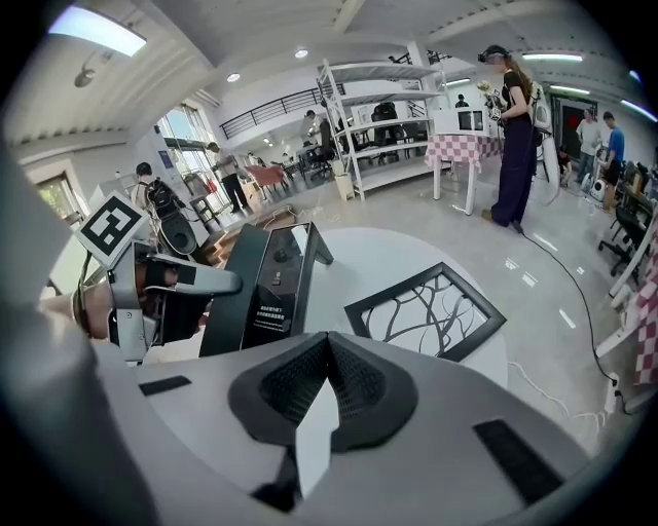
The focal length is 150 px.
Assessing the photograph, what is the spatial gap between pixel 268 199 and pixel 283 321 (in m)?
3.339

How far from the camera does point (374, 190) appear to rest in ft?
7.711

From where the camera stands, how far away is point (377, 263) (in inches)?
9.44

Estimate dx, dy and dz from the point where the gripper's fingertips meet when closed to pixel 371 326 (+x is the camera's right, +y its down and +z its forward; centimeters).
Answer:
(5.5, 2.2, 5.8)

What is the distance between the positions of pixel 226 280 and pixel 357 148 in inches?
156.02

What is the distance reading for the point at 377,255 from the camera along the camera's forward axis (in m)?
0.255

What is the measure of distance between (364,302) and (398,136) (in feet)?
11.858

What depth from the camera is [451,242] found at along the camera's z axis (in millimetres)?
1065

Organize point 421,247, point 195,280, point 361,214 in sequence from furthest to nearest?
point 361,214
point 421,247
point 195,280

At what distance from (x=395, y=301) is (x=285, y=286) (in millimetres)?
131

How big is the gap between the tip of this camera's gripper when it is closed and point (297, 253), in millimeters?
105

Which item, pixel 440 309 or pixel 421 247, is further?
pixel 421 247

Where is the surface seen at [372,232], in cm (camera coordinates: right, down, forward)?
(9.0, -5.7, 31.4)

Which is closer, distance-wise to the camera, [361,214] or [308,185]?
[361,214]

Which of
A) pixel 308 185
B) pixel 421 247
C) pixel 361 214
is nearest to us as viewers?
pixel 421 247

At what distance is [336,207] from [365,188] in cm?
50.1

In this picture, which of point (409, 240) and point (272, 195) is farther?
point (272, 195)

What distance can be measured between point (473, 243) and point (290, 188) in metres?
3.318

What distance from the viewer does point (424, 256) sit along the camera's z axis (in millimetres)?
218

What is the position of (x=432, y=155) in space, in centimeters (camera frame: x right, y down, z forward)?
(111.4, -113.2, 130.7)

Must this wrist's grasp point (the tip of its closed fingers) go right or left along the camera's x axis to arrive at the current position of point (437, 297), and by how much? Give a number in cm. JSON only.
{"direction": "right", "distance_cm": 13.3}

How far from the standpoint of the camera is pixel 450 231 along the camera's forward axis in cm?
115.6

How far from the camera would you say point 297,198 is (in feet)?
8.103

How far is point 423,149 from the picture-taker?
8.921 ft

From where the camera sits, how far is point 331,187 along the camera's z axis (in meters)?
2.482

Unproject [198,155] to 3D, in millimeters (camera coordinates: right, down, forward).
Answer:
(-4074, -3265, 3423)
